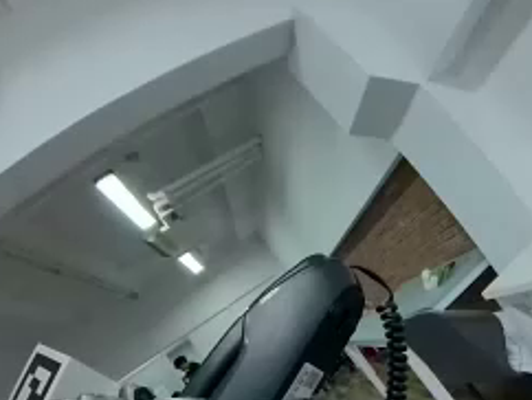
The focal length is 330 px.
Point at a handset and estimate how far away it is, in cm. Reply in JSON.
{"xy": [282, 328], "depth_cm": 17.1}
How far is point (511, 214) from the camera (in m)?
1.182
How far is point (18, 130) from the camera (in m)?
1.009
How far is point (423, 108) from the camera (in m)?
1.284
